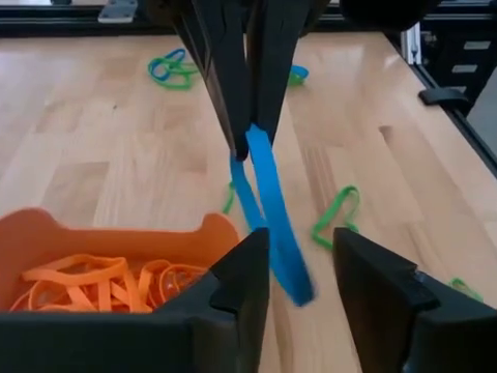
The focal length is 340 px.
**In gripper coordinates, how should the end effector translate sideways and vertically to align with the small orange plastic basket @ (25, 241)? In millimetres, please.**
To center the small orange plastic basket @ (25, 241) on the tool axis, the gripper moves 168 millimetres left and 49 millimetres down.

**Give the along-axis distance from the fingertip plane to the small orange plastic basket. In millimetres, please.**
The approach depth from the fingertips to the small orange plastic basket is about 91 millimetres.

